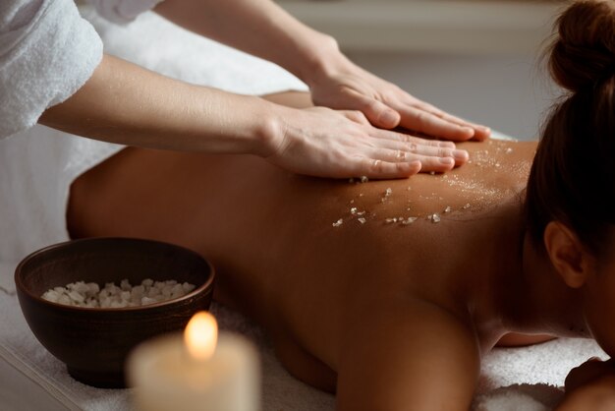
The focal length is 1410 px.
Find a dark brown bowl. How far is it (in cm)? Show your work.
Position in the image: (107, 326)
Edges: (27, 321), (213, 275)
Size in pixels = sqrt((213 - 27)**2 + (321 - 275)**2) = 192 px
True size ~ 14.5 cm
Depth = focal length * true size / size in pixels = 1410 * 14.5 / 192 = 106.5 cm
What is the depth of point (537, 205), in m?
1.020
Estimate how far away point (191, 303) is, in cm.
106.1
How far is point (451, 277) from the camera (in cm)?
104.0
